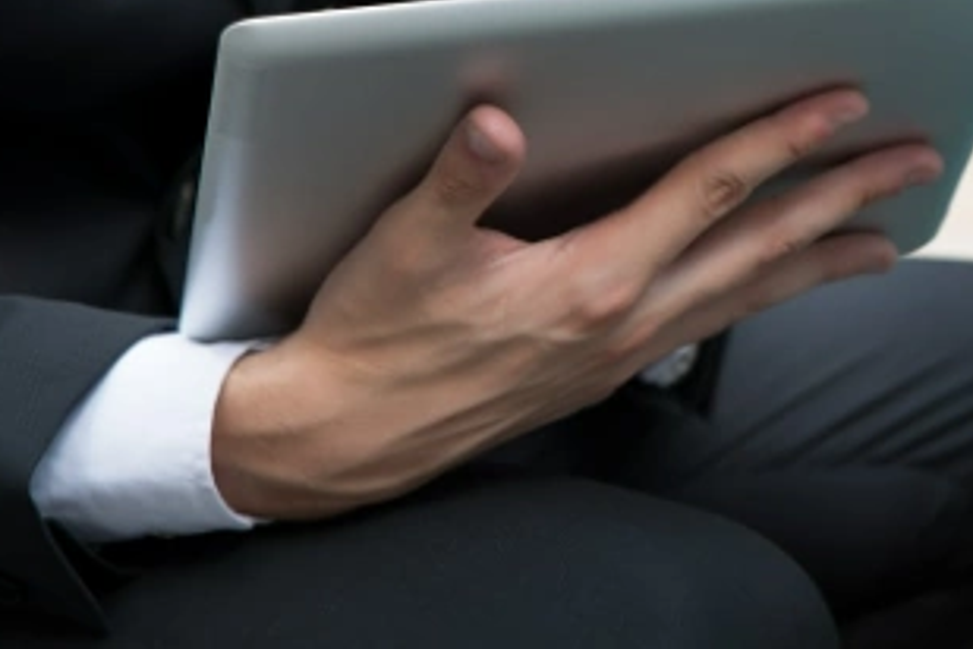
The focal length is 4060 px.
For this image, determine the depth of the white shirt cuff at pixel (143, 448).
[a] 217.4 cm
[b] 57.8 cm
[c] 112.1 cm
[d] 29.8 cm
[c]
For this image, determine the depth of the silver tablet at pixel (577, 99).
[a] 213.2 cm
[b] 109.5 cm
[b]
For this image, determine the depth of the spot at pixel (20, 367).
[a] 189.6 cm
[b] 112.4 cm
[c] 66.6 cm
[b]
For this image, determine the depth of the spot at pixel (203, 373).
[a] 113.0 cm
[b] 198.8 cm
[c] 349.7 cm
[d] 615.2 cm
[a]
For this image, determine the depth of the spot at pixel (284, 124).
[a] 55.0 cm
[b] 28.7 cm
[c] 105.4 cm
[c]
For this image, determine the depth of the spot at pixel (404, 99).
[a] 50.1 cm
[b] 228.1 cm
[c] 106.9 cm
[c]
